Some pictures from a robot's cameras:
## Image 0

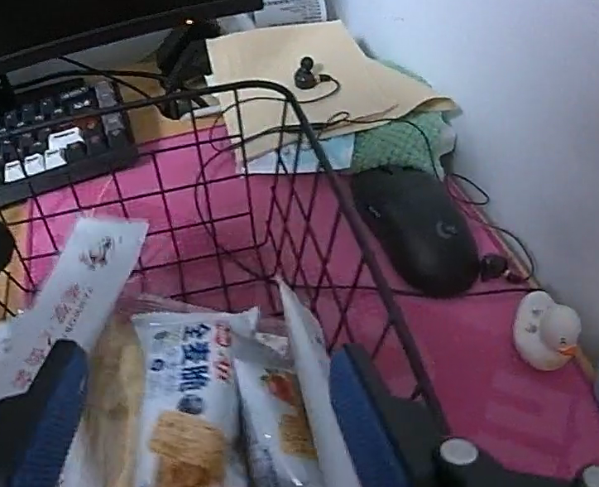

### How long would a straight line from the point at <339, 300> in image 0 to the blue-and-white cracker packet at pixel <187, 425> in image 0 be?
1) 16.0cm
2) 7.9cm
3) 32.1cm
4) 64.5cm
1)

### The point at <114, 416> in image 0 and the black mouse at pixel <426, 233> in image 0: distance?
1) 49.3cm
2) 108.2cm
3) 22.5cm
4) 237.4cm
3)

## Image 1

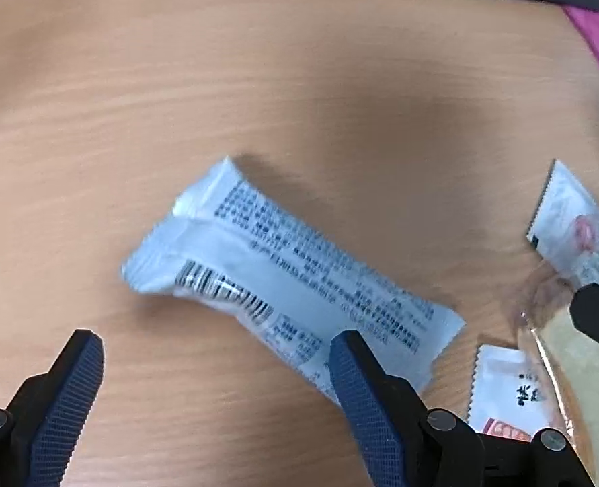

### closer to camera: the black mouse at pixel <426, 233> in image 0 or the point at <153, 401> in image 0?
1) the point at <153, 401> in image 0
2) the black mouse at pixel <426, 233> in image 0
1)

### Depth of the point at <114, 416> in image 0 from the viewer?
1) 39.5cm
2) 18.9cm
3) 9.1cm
2)

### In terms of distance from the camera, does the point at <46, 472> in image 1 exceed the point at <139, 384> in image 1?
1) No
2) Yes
1)

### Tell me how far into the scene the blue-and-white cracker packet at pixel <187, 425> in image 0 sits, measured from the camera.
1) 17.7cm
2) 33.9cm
1)

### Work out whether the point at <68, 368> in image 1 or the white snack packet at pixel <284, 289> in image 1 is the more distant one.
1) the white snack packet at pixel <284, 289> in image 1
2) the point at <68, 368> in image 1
1)

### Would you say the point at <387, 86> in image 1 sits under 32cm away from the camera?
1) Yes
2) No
1)

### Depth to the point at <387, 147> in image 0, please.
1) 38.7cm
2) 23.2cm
1)

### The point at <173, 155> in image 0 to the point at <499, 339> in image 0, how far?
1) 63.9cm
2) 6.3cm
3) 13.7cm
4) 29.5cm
4)

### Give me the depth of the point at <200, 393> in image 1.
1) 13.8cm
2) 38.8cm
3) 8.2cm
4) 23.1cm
1)

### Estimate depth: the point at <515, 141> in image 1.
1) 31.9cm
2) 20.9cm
2)

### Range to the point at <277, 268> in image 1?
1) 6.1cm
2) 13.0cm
2)

